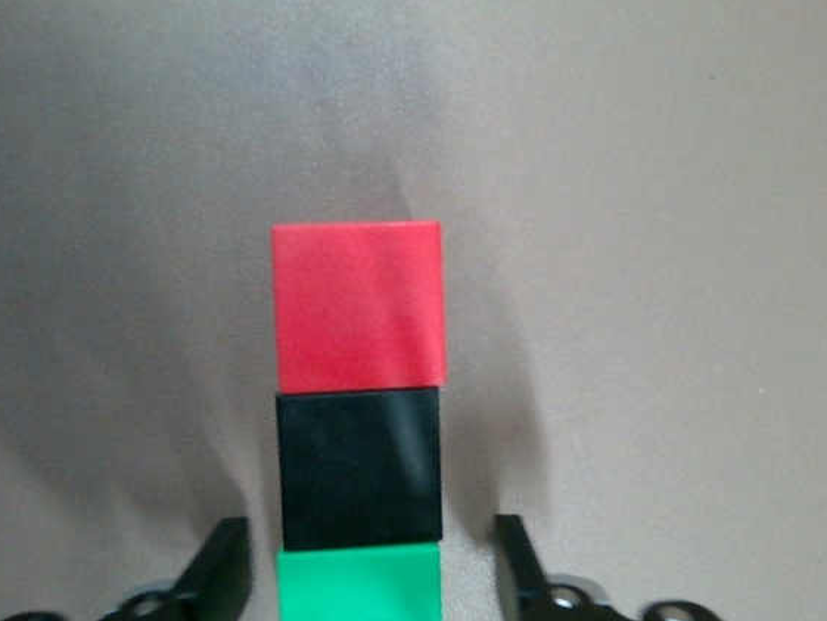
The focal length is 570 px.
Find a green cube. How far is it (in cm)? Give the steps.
Pixel: (361, 608)
Opposite edges: (282, 617), (440, 611)
Size in pixels = sqrt((440 - 282)^2 + (617 - 611)^2) = 158 px
True size ≈ 3.3 cm
Distance = focal length * true size / size in pixels = 570 * 3.3 / 158 = 11.9 cm
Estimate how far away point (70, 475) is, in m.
0.150
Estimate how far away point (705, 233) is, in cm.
16.0
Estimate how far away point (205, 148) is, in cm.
14.8
